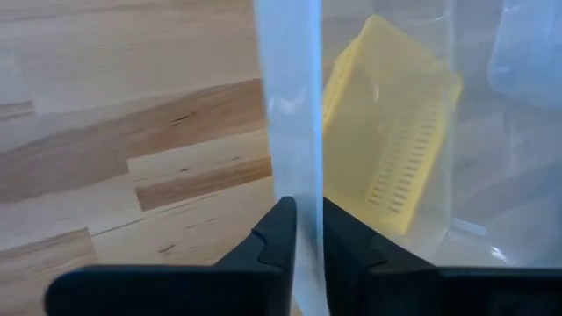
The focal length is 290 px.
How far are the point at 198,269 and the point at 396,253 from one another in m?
0.05

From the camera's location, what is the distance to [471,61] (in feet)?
1.08

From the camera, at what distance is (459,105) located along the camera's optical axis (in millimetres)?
330

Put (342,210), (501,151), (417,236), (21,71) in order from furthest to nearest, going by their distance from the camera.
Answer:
1. (501,151)
2. (417,236)
3. (21,71)
4. (342,210)

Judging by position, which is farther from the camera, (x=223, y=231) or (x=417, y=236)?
(x=417, y=236)

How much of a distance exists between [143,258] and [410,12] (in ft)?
1.15

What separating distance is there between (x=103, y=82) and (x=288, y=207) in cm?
19.8

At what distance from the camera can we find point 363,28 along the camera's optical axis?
0.27 metres

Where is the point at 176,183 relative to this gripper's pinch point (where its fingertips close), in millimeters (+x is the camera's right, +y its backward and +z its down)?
(-99, -129, 0)

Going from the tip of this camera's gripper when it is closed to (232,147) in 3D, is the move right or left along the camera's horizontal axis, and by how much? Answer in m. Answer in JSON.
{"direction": "left", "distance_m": 0.055}

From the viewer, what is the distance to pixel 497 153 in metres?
0.36

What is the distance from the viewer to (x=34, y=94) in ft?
0.66

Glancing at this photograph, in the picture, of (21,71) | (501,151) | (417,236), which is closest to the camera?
(21,71)

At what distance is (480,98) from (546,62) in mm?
123

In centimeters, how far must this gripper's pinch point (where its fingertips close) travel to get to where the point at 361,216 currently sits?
20.4

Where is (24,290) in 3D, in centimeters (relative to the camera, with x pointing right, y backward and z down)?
(-19.5, -21.2, 9.7)

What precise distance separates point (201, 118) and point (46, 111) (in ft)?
0.36

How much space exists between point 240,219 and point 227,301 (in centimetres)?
23.0

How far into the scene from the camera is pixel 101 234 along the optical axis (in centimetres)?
22.4

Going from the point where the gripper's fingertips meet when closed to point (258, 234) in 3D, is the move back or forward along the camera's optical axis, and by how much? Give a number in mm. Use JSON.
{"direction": "back", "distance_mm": 36}

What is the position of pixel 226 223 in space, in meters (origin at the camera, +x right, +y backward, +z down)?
(-0.050, -0.256, 0.056)

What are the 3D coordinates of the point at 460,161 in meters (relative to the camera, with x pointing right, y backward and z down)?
(0.215, -0.341, 0.001)

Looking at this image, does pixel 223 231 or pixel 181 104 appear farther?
pixel 223 231

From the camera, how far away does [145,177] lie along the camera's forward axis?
0.23 m

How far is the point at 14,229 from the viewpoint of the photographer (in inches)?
8.11

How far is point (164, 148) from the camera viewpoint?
0.23 m

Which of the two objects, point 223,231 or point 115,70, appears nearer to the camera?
point 115,70
